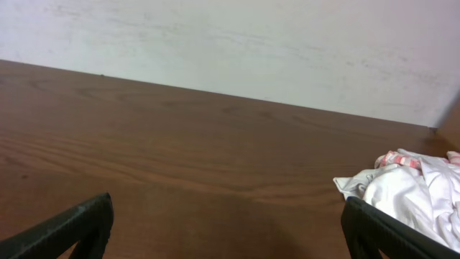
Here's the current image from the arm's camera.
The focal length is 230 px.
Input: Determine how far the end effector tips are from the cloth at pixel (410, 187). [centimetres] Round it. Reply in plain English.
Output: That's about 32 cm.
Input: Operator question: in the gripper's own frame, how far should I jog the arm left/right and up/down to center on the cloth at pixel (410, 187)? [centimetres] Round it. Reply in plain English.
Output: Move the gripper 24 cm right and 13 cm down.
